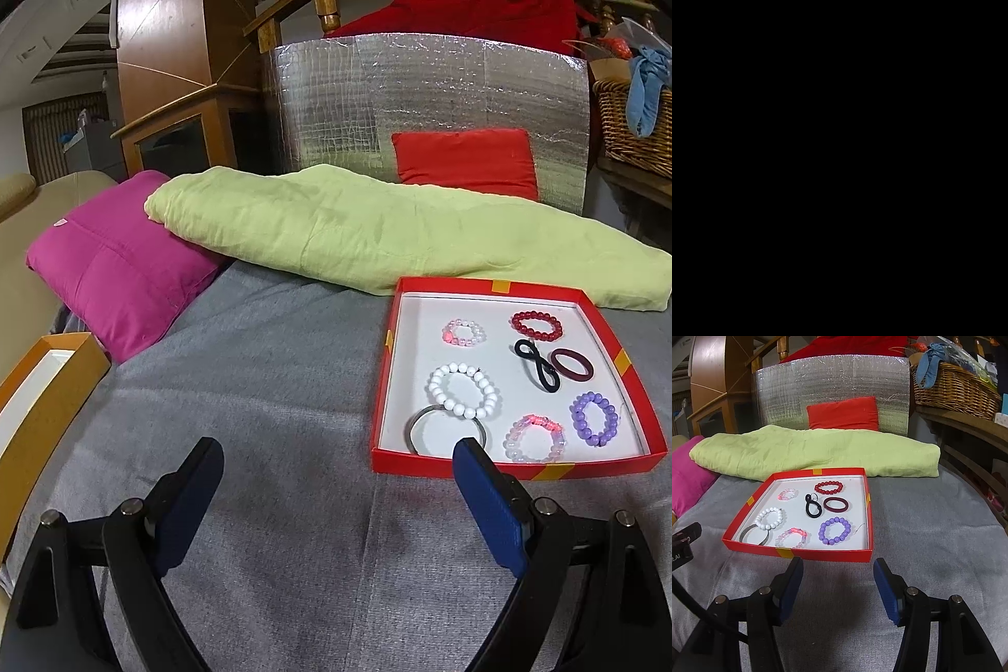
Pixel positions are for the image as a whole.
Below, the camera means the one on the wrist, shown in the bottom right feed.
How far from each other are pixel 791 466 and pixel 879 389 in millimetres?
752

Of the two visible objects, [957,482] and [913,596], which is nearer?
[913,596]

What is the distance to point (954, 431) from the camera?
75.3 centimetres

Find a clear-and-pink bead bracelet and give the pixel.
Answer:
(791,537)

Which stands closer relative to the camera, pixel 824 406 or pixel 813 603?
pixel 813 603

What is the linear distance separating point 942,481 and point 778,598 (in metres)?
0.53

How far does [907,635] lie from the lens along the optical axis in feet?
0.14

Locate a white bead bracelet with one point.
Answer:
(769, 518)

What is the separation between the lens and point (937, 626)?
126 mm

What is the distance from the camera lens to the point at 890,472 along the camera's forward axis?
42.6 centimetres

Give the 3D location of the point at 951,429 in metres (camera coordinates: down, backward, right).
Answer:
(-0.503, -0.754, 0.714)

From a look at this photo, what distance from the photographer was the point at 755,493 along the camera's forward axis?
0.35 metres

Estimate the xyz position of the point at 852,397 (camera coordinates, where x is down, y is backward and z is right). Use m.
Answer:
(-0.647, -0.804, 0.079)

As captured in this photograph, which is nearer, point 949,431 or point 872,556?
point 872,556

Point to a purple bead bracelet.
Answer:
(834, 530)

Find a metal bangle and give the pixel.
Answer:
[754,536]

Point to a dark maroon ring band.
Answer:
(835, 504)

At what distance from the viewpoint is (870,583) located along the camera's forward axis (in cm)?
19.0

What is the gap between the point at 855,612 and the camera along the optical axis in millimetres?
159

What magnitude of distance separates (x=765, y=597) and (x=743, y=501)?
15.37 inches

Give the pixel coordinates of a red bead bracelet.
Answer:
(828, 487)

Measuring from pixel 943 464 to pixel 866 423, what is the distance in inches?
23.44

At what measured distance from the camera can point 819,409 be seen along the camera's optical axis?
2.702 ft
